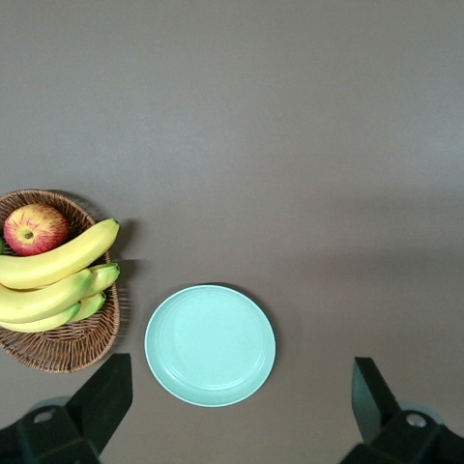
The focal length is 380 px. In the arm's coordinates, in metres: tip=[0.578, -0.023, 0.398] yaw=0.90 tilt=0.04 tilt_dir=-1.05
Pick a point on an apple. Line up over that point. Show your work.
Apple: at (35, 227)
Spot straight below the gripper: (264, 243)
Error right in the image: about -0.301 m
Error up in the image: about 0.038 m
Image right, in the arm's axes = (cos(yaw), sin(yaw)) = (cos(0.90), sin(0.90)) = (0.622, 0.783)
Image up, in the arm's axes = (-sin(yaw), cos(yaw)) = (-0.783, 0.622)
Move = error right * image right + error up * image up = -0.301 * (0.622, 0.783) + 0.038 * (-0.783, 0.622) = (-0.217, -0.212) m
New position = tip + move = (0.578, -0.023) + (-0.217, -0.212) = (0.361, -0.235) m
Distance to move = sqrt((-0.217)^2 + (-0.212)^2) = 0.303 m
Lined up to begin with (within 0.02 m)? 0.303 >= 0.02, so no
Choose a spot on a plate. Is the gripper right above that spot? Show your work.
Plate: at (209, 343)
Spot straight below the gripper: (264, 243)
Error right in the image: about -0.091 m
Error up in the image: about -0.158 m
Image right, in the arm's axes = (cos(yaw), sin(yaw)) = (cos(0.90), sin(0.90)) = (0.622, 0.783)
Image up, in the arm's axes = (-sin(yaw), cos(yaw)) = (-0.783, 0.622)
Move = error right * image right + error up * image up = -0.091 * (0.622, 0.783) + (-0.158) * (-0.783, 0.622) = (0.067, -0.170) m
New position = tip + move = (0.578, -0.023) + (0.067, -0.170) = (0.645, -0.193) m
Distance to move = sqrt(0.067^2 + (-0.170)^2) = 0.183 m
Lined up (within 0.02 m)? 0.183 >= 0.02, so no
